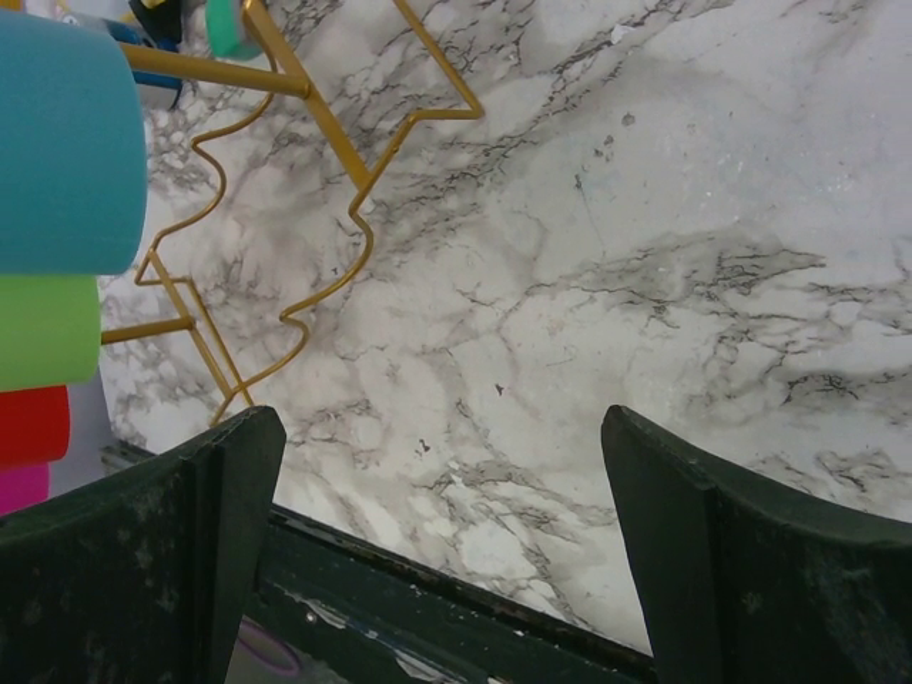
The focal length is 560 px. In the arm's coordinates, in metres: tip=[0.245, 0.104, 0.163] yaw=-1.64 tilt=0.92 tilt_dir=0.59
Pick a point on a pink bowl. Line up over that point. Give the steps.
Pink bowl: at (23, 485)
Going straight down, the gripper lands at: (651, 337)
Gap right in the image ≈ -0.280 m
Gap up in the image ≈ -0.084 m
Image right, in the arm's axes = (cos(yaw), sin(yaw)) = (cos(-1.64), sin(-1.64)) = (-0.069, -0.998)
Image up, in the arm's axes = (-sin(yaw), cos(yaw)) = (0.998, -0.069)
Move = gap right × image right + gap up × image up = -0.280 × (-0.069, -0.998) + (-0.084) × (0.998, -0.069) = (-0.065, 0.285) m
Target = tip + move = (0.245, 0.104) + (-0.065, 0.285) = (0.180, 0.389) m
Length of the move = √((-0.065)² + 0.285²) = 0.292 m
Lined up before the move (within 0.02 m)? 0.292 ≥ 0.02, so no
